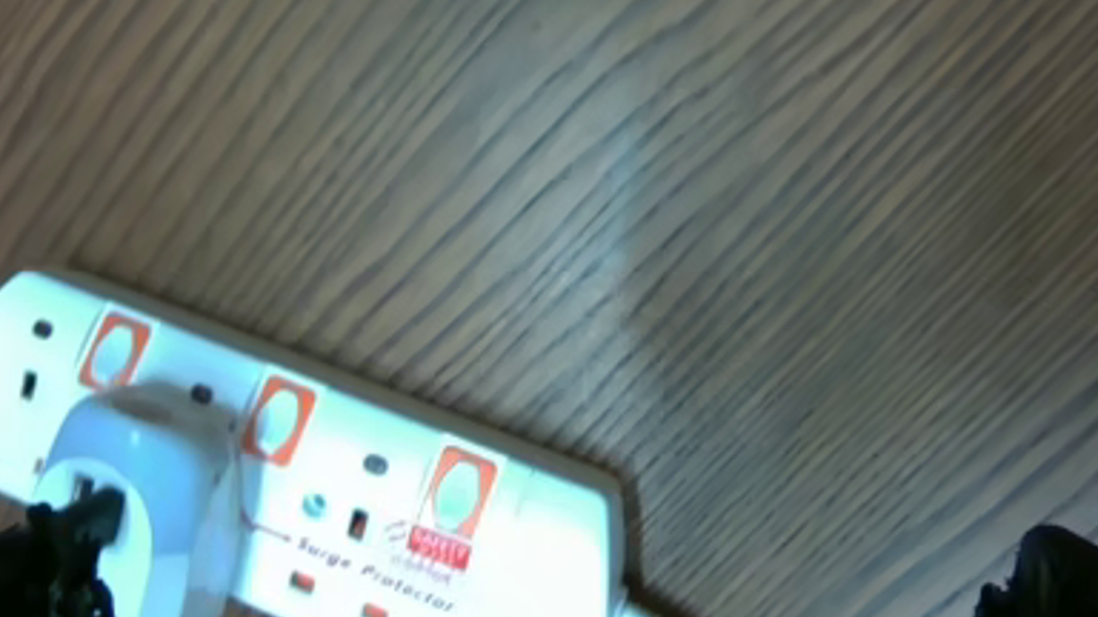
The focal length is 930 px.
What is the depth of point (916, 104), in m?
0.234
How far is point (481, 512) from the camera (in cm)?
24.0
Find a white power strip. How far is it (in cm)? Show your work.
Location: (436, 532)
Edge pixels: (240, 602), (336, 372)
Size in pixels = √((336 − 240)² + (602 − 372)²) = 249 px
Actual size ≈ 6.8 cm
Depth = focal length × actual size ÷ size in pixels = 930 × 6.8 ÷ 249 = 25.4 cm
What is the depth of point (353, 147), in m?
0.268
